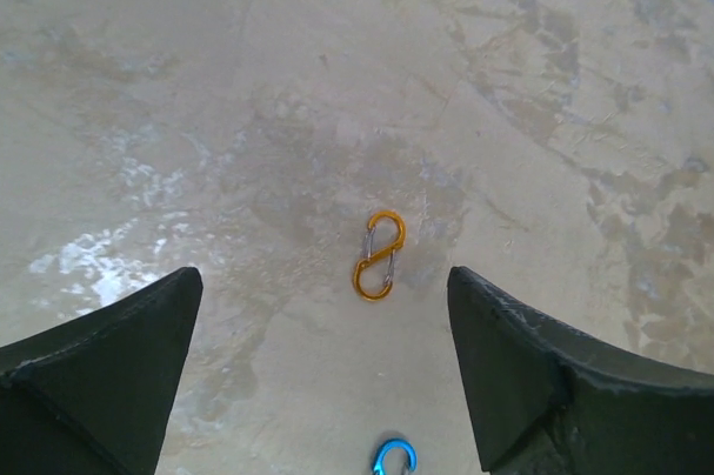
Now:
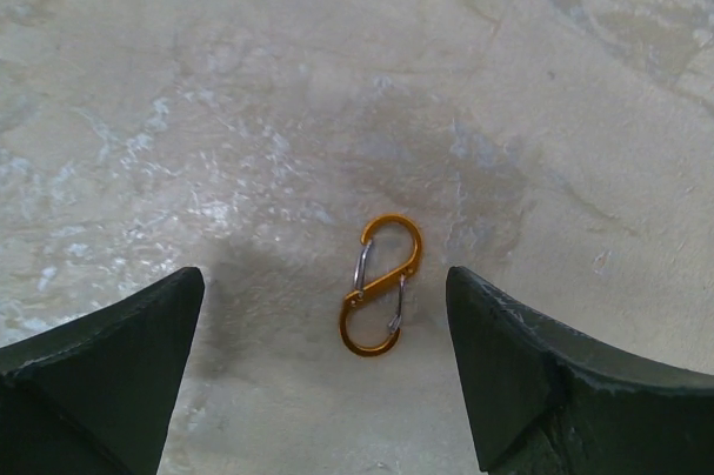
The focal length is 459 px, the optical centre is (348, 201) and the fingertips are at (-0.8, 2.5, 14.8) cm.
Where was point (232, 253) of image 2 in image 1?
[285, 233]
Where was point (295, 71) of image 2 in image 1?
[327, 120]
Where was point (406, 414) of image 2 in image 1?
[394, 340]
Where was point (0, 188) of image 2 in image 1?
[130, 184]
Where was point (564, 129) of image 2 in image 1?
[485, 166]
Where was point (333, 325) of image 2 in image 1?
[349, 281]
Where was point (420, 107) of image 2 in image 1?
[402, 148]
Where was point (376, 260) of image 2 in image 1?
[376, 240]
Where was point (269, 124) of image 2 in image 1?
[311, 152]
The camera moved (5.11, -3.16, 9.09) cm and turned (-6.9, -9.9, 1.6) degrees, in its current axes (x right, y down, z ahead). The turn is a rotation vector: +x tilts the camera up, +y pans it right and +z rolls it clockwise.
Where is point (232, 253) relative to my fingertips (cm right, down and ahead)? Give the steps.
Match in image 1: (285, 233)
Lens distortion: small
Corrected for the turn = (285, 233) rotated by (6.9, 9.9, -1.6) degrees = (365, 178)
Disparity in x = 365 - 232 = 133 px
Pixels from centre = 365 - 348 = 17 px
Depth = (focal length × move right - pixels from centre × move ahead) / disparity = (459 × 5.11 - 17 × 9.09) / 133 = (2345.49 - 154.53) / 133 = 2190.96 / 133 = 16.5 cm
Right of the camera = (x - centre x) × depth / focal length = (232 - 348) × 16.5 / 459 = -4.2 cm
Down from the camera = (y - centre y) × depth / focal length = (253 - 201) × 16.5 / 459 = 1.9 cm
From the fingertips = (right, down, depth) - fingertips = (-4.2, 1.9, 16.5) - (-0.8, 2.5, 14.8) = (-3.4, -0.6, 1.7) cm
Between the fingers? no
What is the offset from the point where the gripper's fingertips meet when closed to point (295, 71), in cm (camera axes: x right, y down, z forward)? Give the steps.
Match in image 1: (327, 120)
Lens distortion: small
Corrected for the turn = (327, 120) rotated by (6.9, 9.9, -1.6) degrees = (404, 60)
Disparity in x = 404 - 295 = 109 px
Pixels from centre = 404 - 348 = 56 px
Depth = (focal length × move right - pixels from centre × move ahead) / disparity = (459 × 5.11 - 56 × 9.09) / 109 = (2345.49 - 509.04) / 109 = 1836.45 / 109 = 16.8 cm
Right of the camera = (x - centre x) × depth / focal length = (295 - 348) × 16.8 / 459 = -1.9 cm
Down from the camera = (y - centre y) × depth / focal length = (71 - 201) × 16.8 / 459 = -4.8 cm
From the fingertips = (right, down, depth) - fingertips = (-1.9, -4.8, 16.8) - (-0.8, 2.5, 14.8) = (-1.1, -7.3, 2.0) cm
Between the fingers? no
